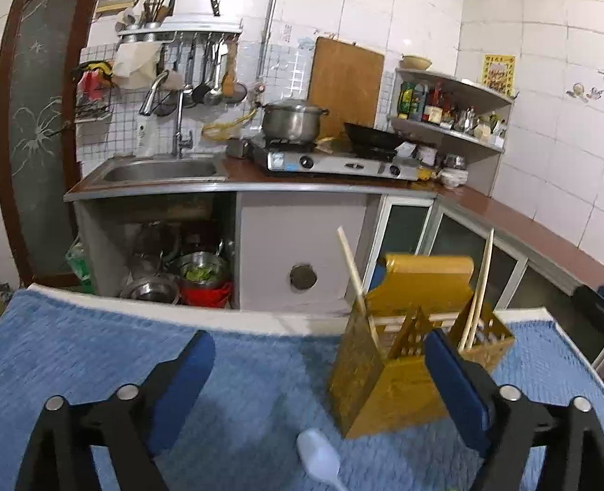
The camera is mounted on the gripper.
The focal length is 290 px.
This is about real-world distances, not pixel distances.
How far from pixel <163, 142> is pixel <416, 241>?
1.33 meters

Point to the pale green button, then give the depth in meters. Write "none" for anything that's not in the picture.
none

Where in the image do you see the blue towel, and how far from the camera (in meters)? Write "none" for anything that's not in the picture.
<83, 356>, 0.26 meters

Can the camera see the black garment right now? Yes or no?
no

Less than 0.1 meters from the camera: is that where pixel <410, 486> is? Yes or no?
no

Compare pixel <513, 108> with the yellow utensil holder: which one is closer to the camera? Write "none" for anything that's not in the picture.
the yellow utensil holder

